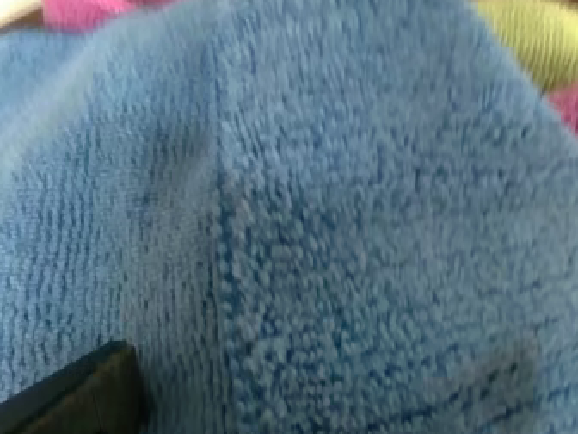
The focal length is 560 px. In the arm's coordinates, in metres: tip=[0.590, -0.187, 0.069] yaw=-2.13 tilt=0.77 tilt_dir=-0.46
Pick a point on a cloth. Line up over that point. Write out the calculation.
Cloth: at (267, 183)
Where the gripper would land: (361, 393)
Offset right in the picture: about -0.015 m
Offset up in the picture: about 0.034 m
Picture right, in the arm's axes = (cos(yaw), sin(yaw)) = (cos(-2.13), sin(-2.13)) = (-0.531, -0.848)
Picture up, in the arm's axes = (-sin(yaw), cos(yaw)) = (0.848, -0.531)
Move = offset right * picture right + offset up * picture up = -0.015 * (-0.531, -0.848) + 0.034 * (0.848, -0.531) = (0.037, -0.005) m
Goal = tip + move = (0.590, -0.187) + (0.037, -0.005) = (0.627, -0.192) m
Length of the move = sqrt(0.037^2 + (-0.005)^2) = 0.037 m
Lined up before the move (within 0.02 m)? 0.037 >= 0.02, so no
